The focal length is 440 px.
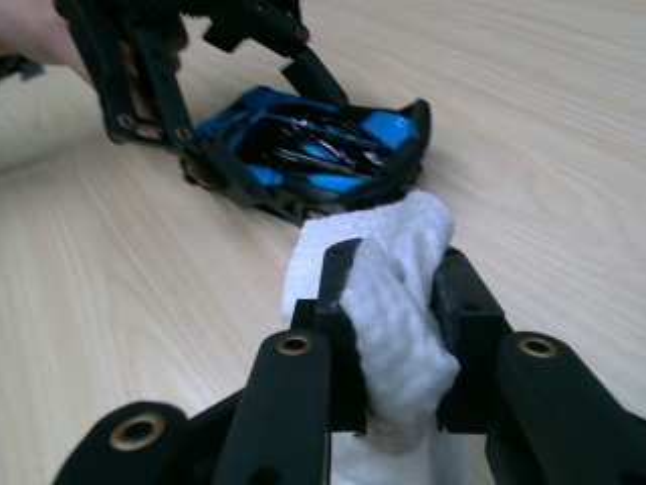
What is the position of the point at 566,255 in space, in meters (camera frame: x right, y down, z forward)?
(0.095, 0.005, 0.166)

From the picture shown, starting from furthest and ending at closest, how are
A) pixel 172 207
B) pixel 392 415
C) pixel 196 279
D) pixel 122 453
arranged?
pixel 172 207
pixel 196 279
pixel 392 415
pixel 122 453

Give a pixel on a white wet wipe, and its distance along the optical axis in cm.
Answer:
(394,304), 7.8 cm

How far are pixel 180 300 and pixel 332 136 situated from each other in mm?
102

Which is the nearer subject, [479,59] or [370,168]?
[370,168]

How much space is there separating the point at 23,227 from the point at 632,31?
38.1cm

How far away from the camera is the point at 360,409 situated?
79 millimetres

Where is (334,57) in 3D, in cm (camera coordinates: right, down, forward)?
(0.8, -13.2, 31.4)

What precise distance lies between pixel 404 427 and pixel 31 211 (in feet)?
0.952

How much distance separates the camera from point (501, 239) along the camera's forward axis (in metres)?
0.178

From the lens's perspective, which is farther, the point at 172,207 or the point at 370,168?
the point at 172,207

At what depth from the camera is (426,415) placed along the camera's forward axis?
77 mm

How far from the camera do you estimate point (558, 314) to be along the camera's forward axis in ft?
0.499

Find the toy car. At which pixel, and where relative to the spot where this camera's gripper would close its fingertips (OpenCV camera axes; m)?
(324, 152), offset (-0.014, -0.048, 0.090)

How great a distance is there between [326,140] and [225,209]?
69 mm

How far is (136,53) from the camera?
7.40 inches

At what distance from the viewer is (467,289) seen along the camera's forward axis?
0.082 meters

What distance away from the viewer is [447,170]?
0.212 m

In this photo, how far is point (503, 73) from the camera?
25.1 centimetres
